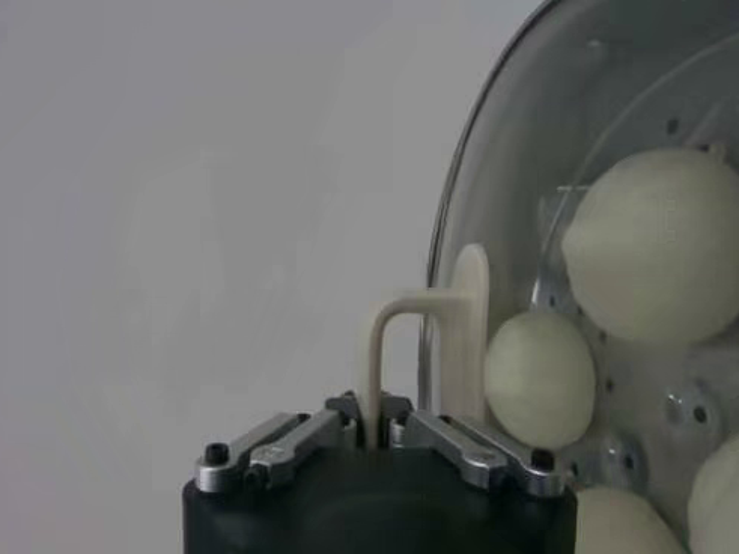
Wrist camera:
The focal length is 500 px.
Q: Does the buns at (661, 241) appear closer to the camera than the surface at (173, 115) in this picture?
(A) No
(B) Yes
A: (B) Yes
